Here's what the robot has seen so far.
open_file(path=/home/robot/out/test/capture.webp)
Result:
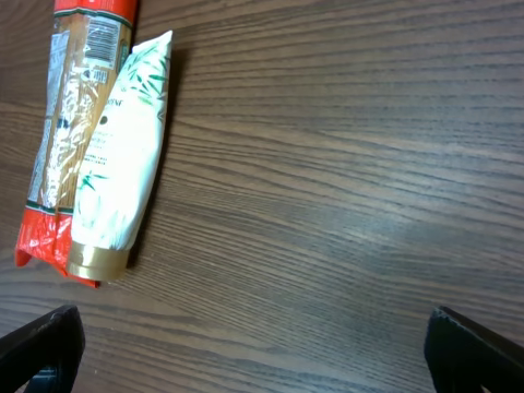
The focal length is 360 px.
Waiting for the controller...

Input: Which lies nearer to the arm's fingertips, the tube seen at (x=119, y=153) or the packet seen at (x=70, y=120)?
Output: tube
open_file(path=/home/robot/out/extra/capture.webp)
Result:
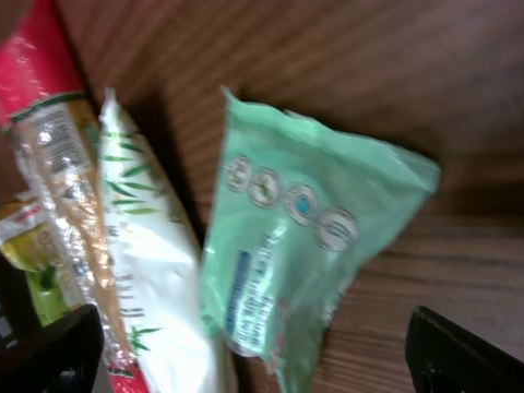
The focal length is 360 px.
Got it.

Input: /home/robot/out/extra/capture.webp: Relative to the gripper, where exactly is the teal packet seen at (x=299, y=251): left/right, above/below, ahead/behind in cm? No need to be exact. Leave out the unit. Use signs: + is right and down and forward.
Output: (2, 0, 3)
